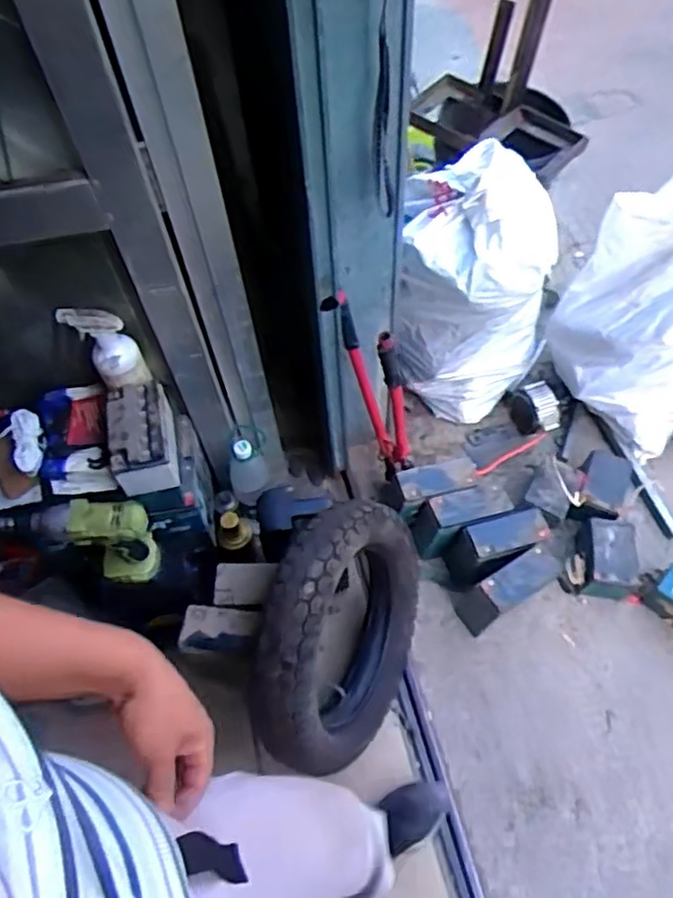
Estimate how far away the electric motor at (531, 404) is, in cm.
164.5
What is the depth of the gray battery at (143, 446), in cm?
102.0
